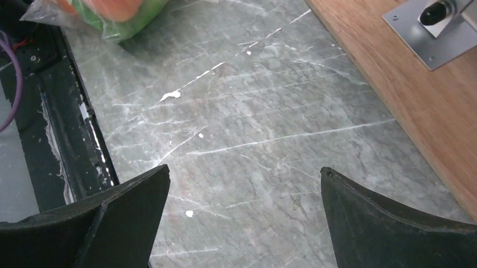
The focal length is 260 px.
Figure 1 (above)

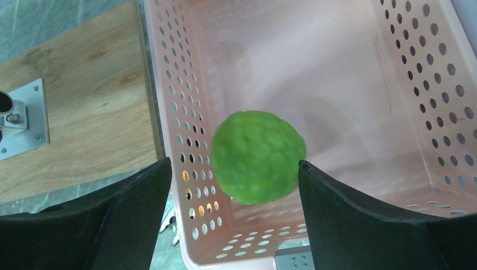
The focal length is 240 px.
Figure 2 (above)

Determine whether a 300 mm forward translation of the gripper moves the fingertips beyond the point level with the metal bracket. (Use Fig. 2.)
Yes.

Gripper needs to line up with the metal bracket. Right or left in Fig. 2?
Left.

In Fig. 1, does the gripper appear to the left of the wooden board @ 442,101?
Yes.

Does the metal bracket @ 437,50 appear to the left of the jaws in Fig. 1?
No.

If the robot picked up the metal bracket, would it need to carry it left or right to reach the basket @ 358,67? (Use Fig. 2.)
Right.

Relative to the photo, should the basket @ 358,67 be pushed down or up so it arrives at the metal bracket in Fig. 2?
Down.

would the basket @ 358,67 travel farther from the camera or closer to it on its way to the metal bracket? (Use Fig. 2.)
Farther.

